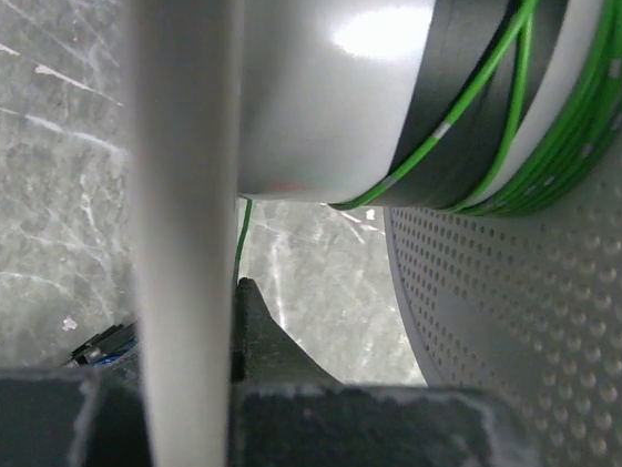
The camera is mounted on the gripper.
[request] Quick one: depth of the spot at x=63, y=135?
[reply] about 361 mm
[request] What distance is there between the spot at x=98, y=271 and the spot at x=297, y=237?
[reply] about 164 mm
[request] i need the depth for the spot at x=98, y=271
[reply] about 371 mm
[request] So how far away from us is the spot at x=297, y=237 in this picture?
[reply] about 381 mm
